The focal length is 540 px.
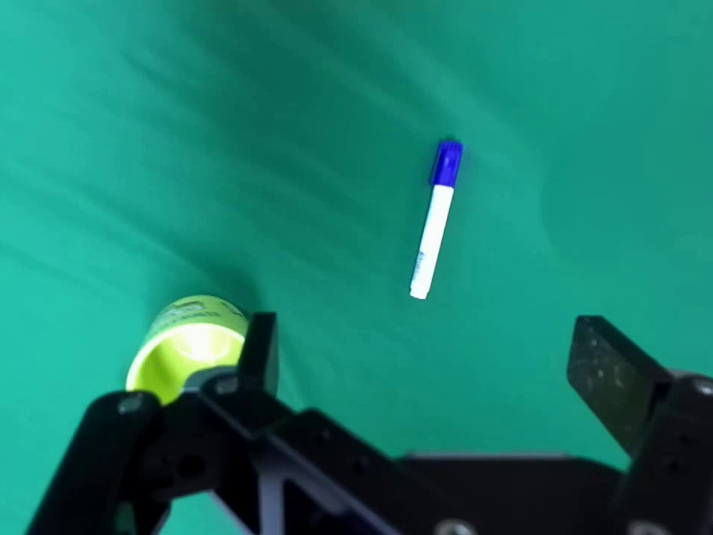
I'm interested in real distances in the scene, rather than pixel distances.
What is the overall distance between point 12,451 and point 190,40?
1.109 ft

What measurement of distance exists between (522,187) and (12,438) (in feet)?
1.513

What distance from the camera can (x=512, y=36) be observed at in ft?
1.520

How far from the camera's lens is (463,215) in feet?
1.557

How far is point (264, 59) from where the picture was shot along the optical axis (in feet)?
1.345

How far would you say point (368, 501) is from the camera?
7.6 cm

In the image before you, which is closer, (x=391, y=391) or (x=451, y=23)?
(x=451, y=23)

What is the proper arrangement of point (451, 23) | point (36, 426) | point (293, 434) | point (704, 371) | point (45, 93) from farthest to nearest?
point (704, 371) > point (451, 23) > point (36, 426) > point (45, 93) > point (293, 434)

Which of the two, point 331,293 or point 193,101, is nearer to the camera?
point 193,101

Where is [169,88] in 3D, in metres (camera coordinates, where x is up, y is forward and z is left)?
(0.131, 0.394, 0.137)

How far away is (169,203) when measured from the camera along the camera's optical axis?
0.407 metres

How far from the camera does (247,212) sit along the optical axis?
424 millimetres

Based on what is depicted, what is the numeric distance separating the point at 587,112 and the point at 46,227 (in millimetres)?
453

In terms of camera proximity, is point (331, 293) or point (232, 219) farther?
point (331, 293)

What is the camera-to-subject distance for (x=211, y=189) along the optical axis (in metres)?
0.414

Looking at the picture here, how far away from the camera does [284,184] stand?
0.429 meters

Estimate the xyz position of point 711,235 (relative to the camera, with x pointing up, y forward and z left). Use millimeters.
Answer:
(30, 549, -343)

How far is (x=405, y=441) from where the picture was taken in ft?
1.626

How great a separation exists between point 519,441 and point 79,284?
41.5 cm

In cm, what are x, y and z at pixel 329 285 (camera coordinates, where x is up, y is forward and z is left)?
(-1.5, 45.1, 2.3)

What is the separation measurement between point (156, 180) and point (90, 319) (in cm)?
11.8

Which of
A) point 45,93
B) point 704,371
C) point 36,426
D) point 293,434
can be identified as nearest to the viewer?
point 293,434

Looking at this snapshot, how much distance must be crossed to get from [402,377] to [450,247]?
0.121 metres
